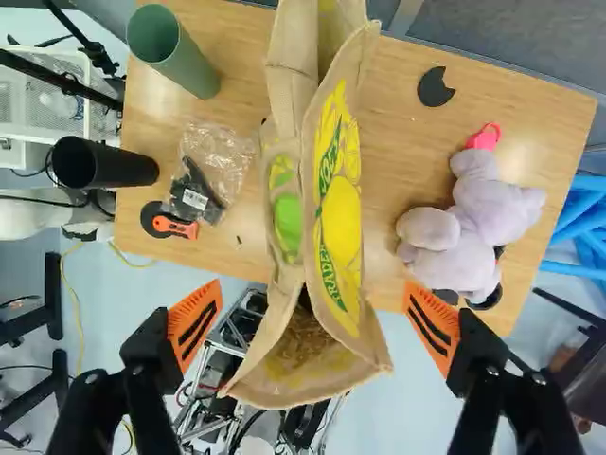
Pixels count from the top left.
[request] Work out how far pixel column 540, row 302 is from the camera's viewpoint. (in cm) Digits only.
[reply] 131.7
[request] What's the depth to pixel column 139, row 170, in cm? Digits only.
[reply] 47.5
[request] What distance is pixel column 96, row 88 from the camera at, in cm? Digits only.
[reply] 52.9
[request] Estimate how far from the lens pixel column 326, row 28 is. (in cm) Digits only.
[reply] 27.9
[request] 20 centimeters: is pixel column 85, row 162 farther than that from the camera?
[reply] yes
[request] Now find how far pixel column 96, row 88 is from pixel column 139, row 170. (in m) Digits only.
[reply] 0.273
